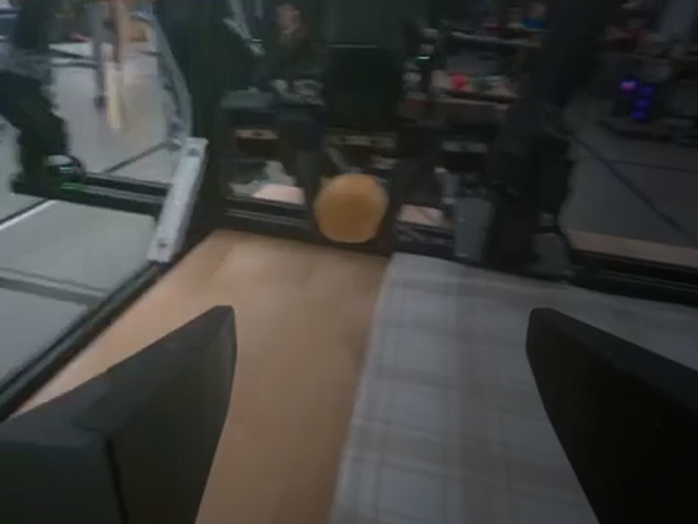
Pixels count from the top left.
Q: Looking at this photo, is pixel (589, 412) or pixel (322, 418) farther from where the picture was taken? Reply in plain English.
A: Pixel (322, 418) lies farther out.
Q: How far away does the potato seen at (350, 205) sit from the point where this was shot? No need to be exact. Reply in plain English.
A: Close to 12 inches.
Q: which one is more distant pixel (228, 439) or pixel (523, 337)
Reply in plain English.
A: Pixel (523, 337), it's more distant.
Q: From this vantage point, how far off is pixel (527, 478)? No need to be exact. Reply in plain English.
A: It's roughly 13 inches from the lens.
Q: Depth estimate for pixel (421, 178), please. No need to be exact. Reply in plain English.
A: The camera is 14 inches from pixel (421, 178).
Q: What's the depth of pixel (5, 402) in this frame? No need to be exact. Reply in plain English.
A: Roughly 13 inches from the viewpoint.
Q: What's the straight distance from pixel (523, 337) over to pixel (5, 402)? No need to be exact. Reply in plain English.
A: approx 16 inches
